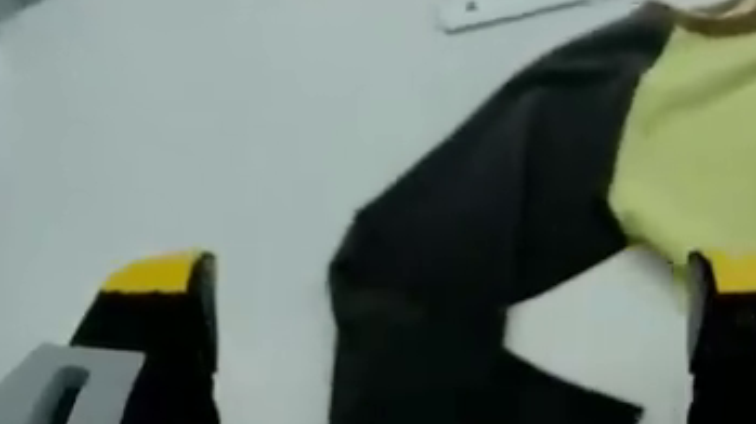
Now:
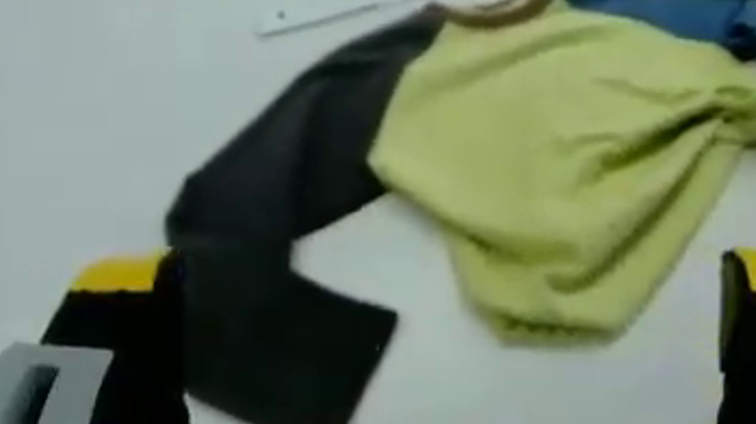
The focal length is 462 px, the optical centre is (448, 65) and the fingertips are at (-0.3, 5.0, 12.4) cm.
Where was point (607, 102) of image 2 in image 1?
out of view
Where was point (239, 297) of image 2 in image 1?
[436, 383]
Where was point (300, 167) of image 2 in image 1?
[520, 207]
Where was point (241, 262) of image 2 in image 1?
[439, 335]
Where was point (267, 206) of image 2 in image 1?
[474, 258]
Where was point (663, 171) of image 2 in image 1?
out of view
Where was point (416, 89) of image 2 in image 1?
[653, 108]
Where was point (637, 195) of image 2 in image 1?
out of view
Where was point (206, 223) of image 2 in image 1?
[389, 278]
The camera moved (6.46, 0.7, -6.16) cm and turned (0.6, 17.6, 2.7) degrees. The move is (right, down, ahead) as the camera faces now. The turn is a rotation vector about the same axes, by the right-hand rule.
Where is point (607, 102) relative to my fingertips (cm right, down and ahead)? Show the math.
Match in image 1: out of view, so can't triangulate
Depth by eye ≈ 33.1 cm
Right of the camera ≈ 11.9 cm
Down from the camera ≈ 2.8 cm
Offset = (right, down, depth) − fingertips = (11.9, 2.8, 33.1) − (-0.3, 5.0, 12.4) = (12.2, -2.2, 20.7) cm
Between the fingers? no
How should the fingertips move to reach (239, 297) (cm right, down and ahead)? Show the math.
Match in image 1: (436, 383)
Lens distortion: large, but it has little effect on this depth
With the camera's turn undone = (436, 383) rotated by (-0.6, -17.6, -2.7) degrees = (304, 411)
Shift in y = 411 − 297 = 114 px
Pixels from centre = 411 − 65 = 346 px
Depth = (focal length × move down − pixels from centre × move ahead) / shift = (462 × 0.7 − 346 × (-6.16)) / 114 = (323.4 − (-2131.36)) / 114 = 2454.76 / 114 = 21.5 cm
Right of the camera ≈ -11.7 cm
Down from the camera ≈ 13.0 cm
Offset = (right, down, depth) − fingertips = (-11.7, 13.0, 21.5) − (-0.3, 5.0, 12.4) = (-11.4, 8.0, 9.1) cm
Between the fingers? no
